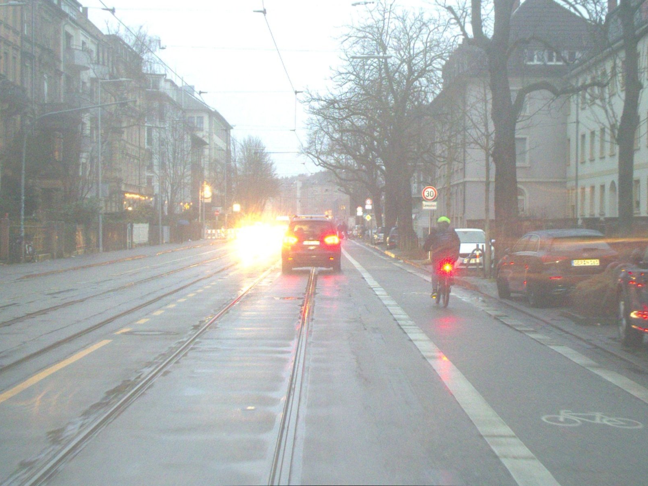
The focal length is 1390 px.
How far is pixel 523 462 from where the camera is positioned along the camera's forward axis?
30.4 ft

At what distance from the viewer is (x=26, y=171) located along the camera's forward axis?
75.2 metres

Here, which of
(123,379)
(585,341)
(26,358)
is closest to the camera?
(123,379)

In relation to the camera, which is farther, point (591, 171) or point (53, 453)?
point (591, 171)

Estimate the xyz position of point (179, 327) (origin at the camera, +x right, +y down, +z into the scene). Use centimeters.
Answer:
(-213, 124, 2047)

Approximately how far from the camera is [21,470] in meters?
8.79

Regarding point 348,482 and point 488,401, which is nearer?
point 348,482

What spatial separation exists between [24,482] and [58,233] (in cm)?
4943

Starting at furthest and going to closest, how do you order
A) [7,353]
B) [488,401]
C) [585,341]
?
[585,341] > [7,353] > [488,401]

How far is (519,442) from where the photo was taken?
10.0 m

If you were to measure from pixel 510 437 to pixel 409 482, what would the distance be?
213 cm

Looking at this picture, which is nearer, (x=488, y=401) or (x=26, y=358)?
(x=488, y=401)

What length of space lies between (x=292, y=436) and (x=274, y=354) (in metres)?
6.31

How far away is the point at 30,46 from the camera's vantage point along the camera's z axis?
78541 millimetres

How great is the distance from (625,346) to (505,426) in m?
7.93

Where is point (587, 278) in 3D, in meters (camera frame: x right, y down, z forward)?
(4.79, 0.64, 25.27)

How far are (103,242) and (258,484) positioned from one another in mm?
60841

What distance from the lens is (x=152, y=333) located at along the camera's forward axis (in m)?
19.4

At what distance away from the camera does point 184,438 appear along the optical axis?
32.5 feet

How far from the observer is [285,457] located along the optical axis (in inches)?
367

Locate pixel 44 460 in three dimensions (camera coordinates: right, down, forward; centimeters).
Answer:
(-184, 142, 916)

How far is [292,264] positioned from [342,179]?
1423 cm

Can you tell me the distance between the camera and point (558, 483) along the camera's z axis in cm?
865
